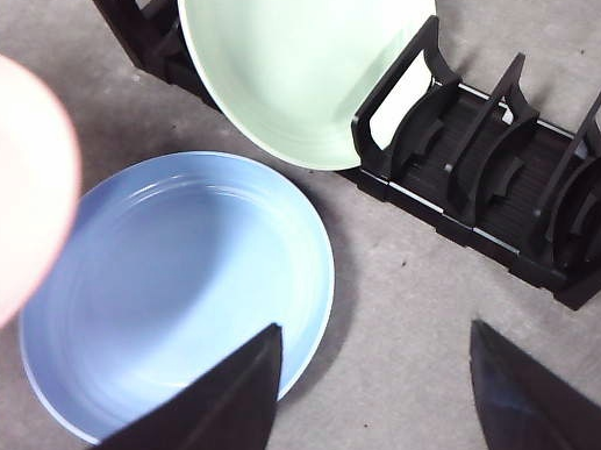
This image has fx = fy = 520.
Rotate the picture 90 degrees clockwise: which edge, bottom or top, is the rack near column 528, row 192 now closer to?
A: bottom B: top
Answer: A
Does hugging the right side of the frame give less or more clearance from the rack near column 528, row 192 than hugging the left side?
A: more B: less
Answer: B
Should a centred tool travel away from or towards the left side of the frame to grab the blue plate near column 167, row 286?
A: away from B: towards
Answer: B
